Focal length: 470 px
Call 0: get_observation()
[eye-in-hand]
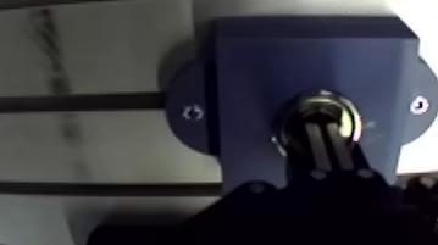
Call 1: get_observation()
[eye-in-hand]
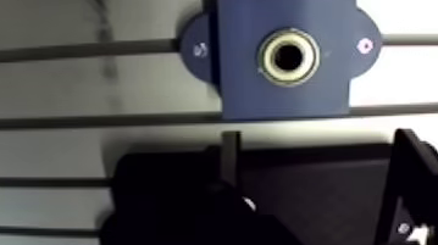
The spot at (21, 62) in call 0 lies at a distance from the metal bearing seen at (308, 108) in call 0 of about 12 cm.
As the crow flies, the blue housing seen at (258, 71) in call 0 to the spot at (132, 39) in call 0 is 6 cm.
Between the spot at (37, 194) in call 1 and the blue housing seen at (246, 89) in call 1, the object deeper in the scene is the spot at (37, 194) in call 1.
